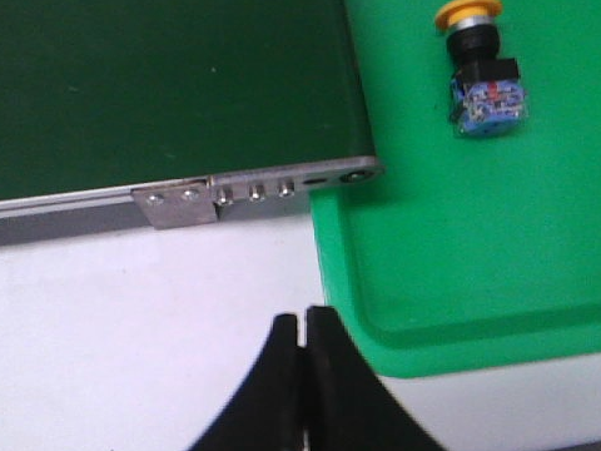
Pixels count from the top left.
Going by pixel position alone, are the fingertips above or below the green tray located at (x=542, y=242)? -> below
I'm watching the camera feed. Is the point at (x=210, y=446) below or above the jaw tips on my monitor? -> below
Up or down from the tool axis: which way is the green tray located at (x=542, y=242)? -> down
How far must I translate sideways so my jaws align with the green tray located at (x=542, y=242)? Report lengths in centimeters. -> 12.8 cm to the right
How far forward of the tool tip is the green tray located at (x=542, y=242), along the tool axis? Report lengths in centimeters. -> 21.0 cm
